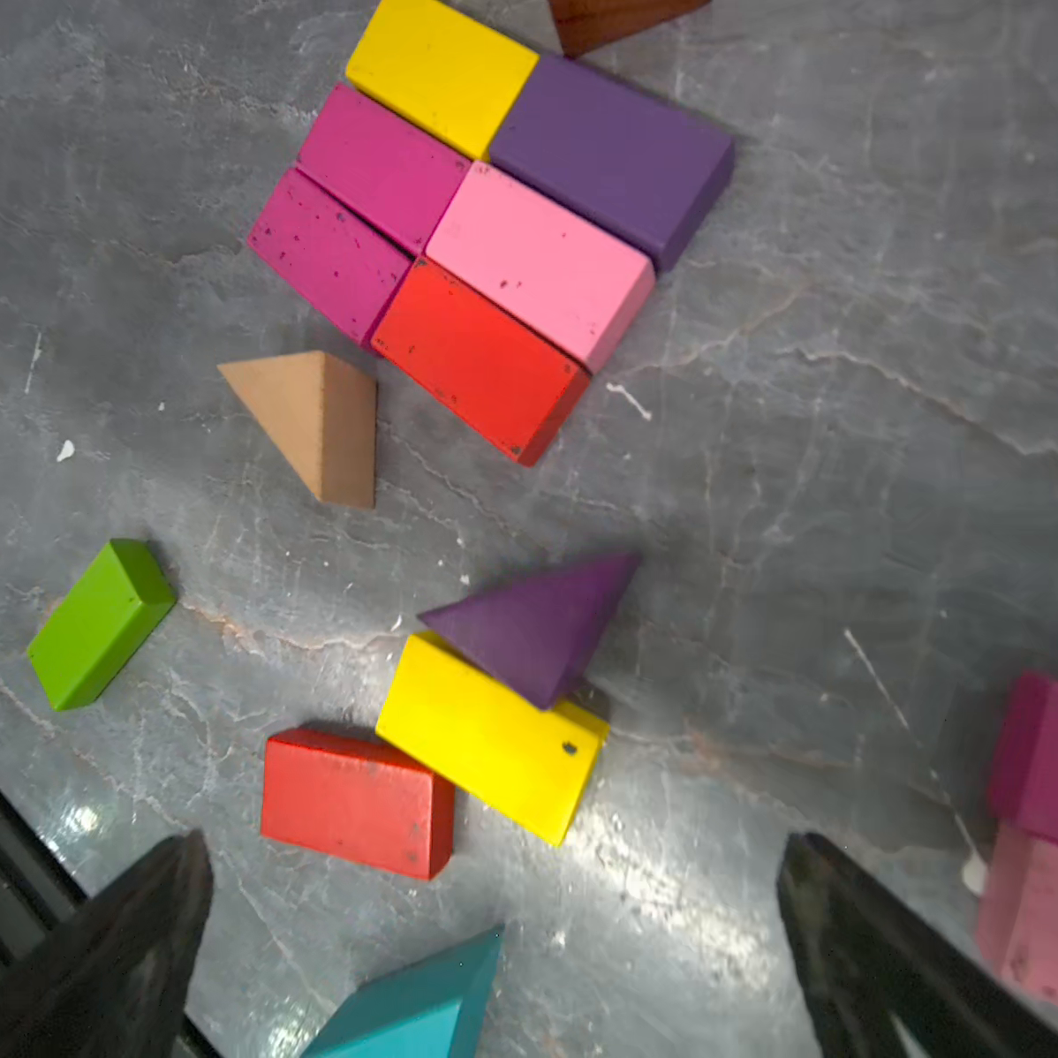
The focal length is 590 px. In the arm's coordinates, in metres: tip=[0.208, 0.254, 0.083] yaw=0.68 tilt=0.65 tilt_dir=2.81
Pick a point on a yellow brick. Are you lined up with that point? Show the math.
Yellow brick: pixel (462, 724)
Going straight down, the gripper lands at: (586, 757)
Error right in the picture ≈ -0.035 m
Error up in the picture ≈ 0.005 m
Picture right, in the arm's axes = (cos(yaw), sin(yaw)) = (cos(0.68), sin(0.68)) = (0.778, 0.629)
Picture up, in the arm's axes = (-sin(yaw), cos(yaw)) = (-0.629, 0.778)
Move = error right × picture right + error up × picture up = -0.035 × (0.778, 0.629) + 0.005 × (-0.629, 0.778) = (-0.030, -0.018) m
New position = tip + move = (0.208, 0.254) + (-0.030, -0.018) = (0.178, 0.236) m
Distance to move = √((-0.030)² + (-0.018)²) = 0.035 m
Lined up (within 0.02 m)? 0.035 ≥ 0.02, so no
